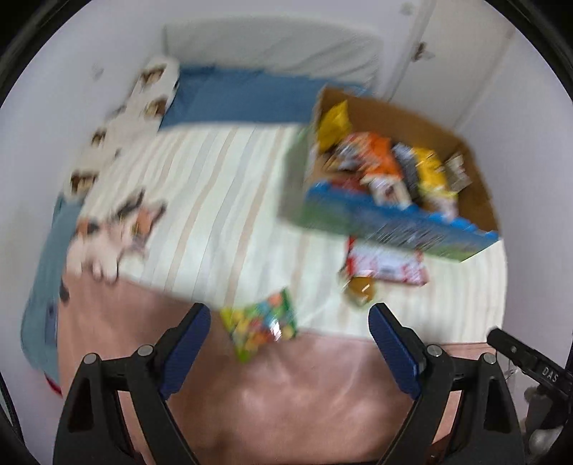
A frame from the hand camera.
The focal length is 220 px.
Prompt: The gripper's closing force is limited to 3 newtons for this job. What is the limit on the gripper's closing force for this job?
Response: The closing force is limited to 3 newtons.

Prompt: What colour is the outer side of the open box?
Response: Blue.

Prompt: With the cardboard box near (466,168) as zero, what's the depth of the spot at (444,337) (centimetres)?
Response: Just about -4.6 centimetres.

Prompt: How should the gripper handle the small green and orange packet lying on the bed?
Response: Grip it gently without crushing it.

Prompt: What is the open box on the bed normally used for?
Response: It is normally used for holding and storing items.

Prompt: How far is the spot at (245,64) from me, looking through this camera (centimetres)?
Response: 111.0 centimetres or so.

